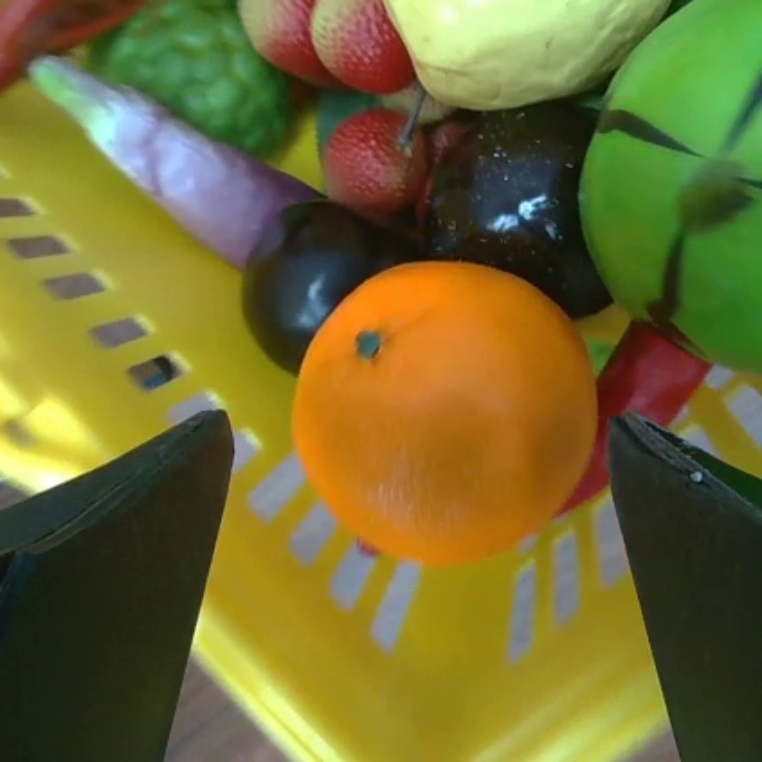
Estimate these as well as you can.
Along the direction of approach, how far does the yellow basket located at (13, 242) lie ahead of the tips, in metres? A rough figure will do.
0.06m.

does the gripper need to shift left to line up with the yellow basket located at (13, 242)
(Y/N)
Y.

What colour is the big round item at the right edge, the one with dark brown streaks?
Bright green

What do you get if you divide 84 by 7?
Dividing 84 by 7 gives 12.

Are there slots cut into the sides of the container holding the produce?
Yes, the container has rows of slots in it.

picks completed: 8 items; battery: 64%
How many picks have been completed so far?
8 items

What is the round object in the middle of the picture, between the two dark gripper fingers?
It looks like an orange, possibly a toy one.

